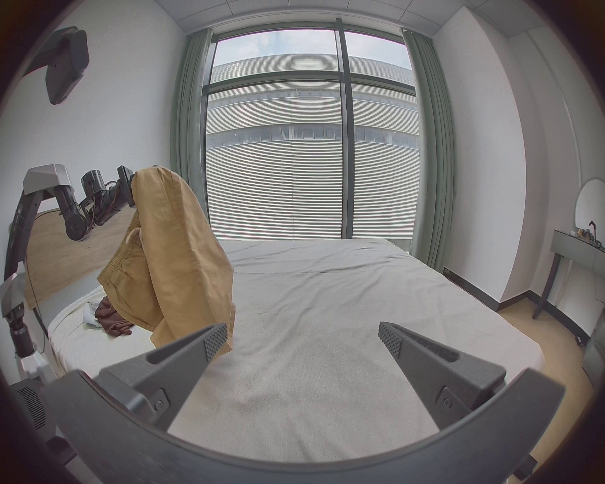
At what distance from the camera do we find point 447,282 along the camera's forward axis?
63.6cm

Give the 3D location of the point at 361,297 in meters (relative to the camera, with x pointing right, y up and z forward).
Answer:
(0.232, -0.218, 0.599)

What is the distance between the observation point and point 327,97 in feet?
4.217

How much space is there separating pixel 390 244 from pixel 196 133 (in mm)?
2032

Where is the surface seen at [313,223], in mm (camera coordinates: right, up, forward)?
(108, 182, 1606)

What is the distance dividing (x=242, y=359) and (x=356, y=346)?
301 millimetres

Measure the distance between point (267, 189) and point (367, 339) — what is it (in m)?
1.466

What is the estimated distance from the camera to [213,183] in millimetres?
1486

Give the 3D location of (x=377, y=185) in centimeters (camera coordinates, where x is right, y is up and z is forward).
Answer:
(70.3, 53.5, 140.7)

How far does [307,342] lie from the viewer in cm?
40.5

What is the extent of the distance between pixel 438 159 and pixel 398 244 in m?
0.947

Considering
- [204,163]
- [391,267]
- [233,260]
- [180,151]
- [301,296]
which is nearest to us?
[301,296]

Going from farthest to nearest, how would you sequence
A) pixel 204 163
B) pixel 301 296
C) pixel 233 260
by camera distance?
pixel 204 163 → pixel 233 260 → pixel 301 296

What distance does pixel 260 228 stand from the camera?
160.0 centimetres

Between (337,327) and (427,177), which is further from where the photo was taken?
(427,177)

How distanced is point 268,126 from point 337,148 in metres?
0.703

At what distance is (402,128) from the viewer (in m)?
1.249

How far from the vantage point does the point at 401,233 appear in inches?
59.32

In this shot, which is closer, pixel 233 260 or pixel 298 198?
pixel 233 260

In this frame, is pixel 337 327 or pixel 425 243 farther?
pixel 425 243

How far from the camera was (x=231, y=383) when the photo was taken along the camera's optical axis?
27.8 cm

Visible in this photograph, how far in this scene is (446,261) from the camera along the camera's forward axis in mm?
1353

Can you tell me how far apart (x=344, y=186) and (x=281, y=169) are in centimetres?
61.9
